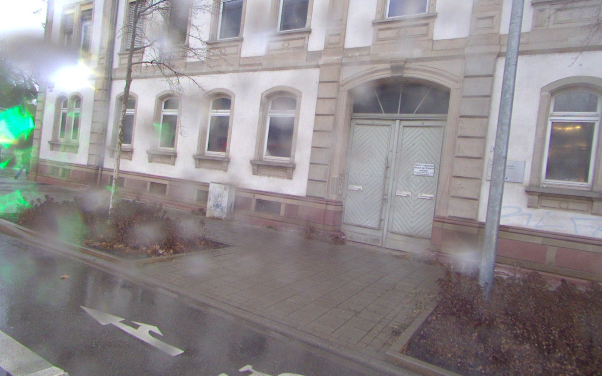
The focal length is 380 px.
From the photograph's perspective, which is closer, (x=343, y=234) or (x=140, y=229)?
(x=140, y=229)

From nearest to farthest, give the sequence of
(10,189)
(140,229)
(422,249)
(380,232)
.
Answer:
(140,229) < (422,249) < (380,232) < (10,189)

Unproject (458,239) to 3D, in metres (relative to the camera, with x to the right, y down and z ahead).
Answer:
(3.38, 1.06, 8.27)

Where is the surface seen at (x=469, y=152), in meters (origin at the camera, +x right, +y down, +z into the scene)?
(3.61, -0.73, 8.27)

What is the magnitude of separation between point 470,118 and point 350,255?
3867mm

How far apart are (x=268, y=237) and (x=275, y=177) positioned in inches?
84.4

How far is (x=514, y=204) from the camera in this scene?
7.79 m

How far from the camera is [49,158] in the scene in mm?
16901

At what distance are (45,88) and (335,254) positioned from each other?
16.6 meters

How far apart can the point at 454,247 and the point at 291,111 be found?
220 inches

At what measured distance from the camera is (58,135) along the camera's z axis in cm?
1691

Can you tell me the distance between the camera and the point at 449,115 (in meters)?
8.99

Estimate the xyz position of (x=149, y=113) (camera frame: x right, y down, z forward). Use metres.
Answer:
(-5.58, -2.62, 13.79)

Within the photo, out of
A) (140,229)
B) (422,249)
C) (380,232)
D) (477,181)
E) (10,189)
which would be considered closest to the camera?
(140,229)

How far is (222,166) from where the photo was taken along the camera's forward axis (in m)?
11.9

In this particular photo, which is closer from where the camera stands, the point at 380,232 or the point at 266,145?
the point at 380,232

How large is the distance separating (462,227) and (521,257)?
119 cm

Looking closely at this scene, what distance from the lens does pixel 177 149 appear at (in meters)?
12.9

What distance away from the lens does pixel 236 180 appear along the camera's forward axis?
11562 millimetres

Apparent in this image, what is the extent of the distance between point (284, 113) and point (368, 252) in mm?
4648

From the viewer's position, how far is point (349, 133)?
401 inches

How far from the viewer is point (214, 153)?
12328 mm
